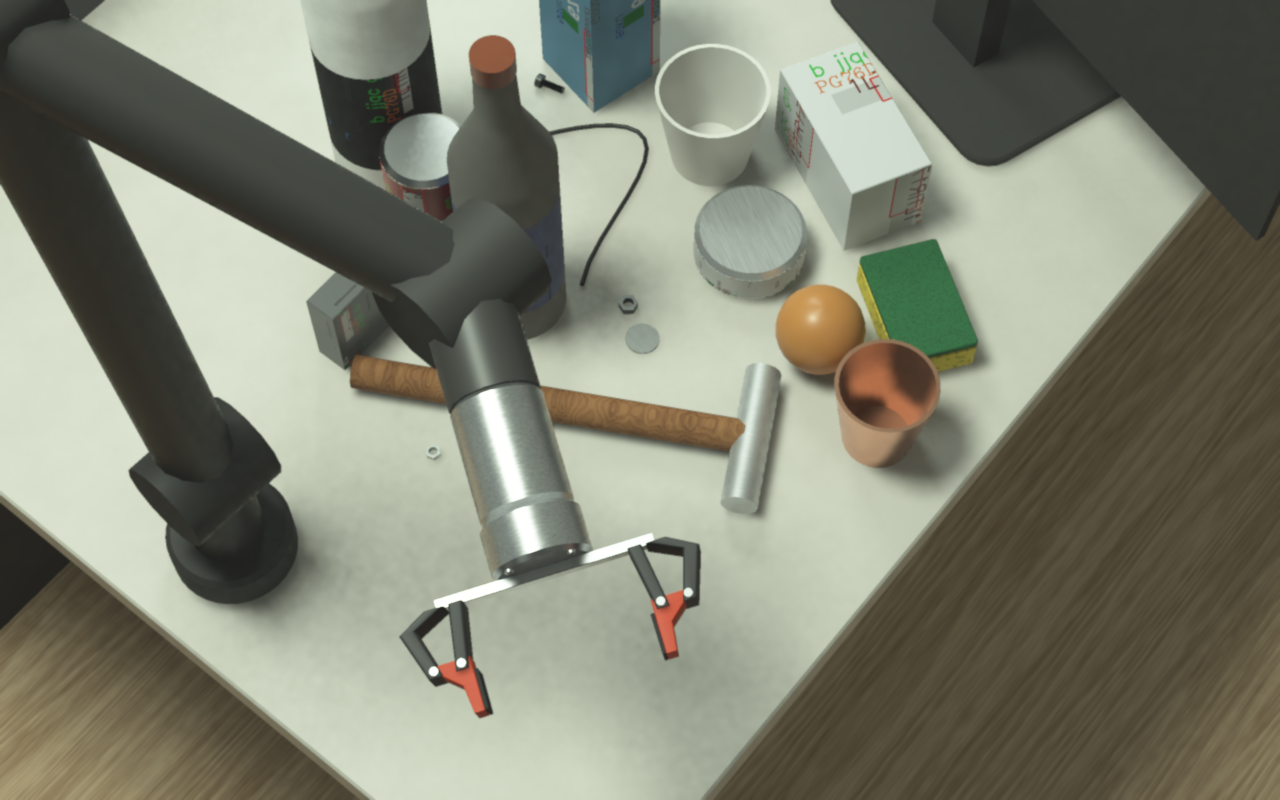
Prompt: is the can at x=749, y=242 over 0.2 meters wide
Response: no

Prompt: Depth reading at the can at x=749, y=242?
Response: As far as I can tell, the can at x=749, y=242 is 1.63 meters from the camera.

